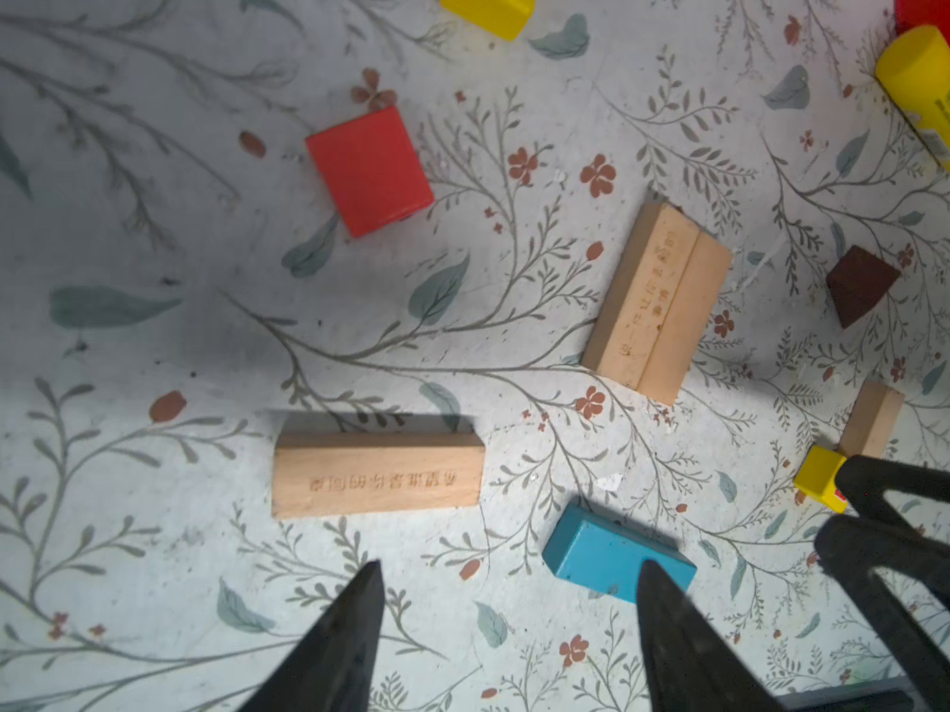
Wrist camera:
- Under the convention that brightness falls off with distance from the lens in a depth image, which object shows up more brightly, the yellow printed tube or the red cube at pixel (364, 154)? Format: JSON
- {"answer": "the red cube"}
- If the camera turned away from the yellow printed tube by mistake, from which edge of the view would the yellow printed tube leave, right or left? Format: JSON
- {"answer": "right"}
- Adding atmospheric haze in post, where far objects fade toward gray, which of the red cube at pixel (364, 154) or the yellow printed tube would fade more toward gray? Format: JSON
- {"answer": "the yellow printed tube"}
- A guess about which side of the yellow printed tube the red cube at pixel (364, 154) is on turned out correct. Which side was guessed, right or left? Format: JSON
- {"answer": "left"}
